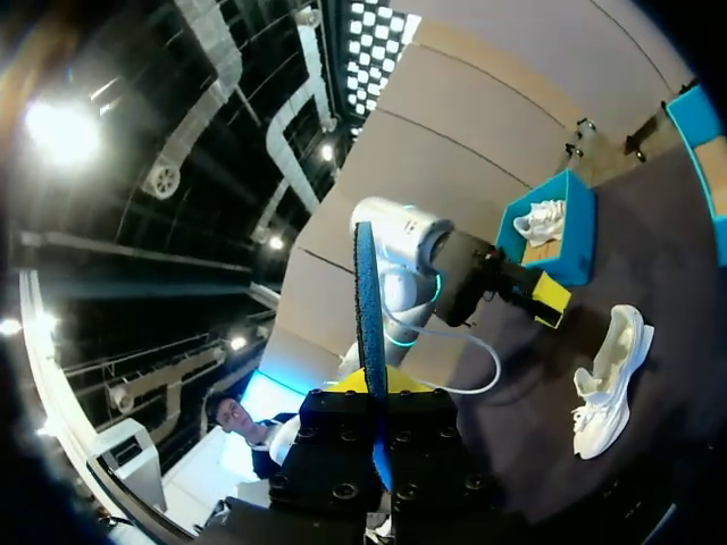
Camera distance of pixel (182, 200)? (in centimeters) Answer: 332.0 cm
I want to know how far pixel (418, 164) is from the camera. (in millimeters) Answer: 1855 mm
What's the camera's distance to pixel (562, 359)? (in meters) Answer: 0.445 m
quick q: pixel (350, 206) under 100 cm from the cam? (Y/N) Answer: N
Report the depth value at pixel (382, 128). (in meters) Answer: 1.793 m
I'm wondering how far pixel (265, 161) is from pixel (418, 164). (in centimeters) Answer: 497.9 cm
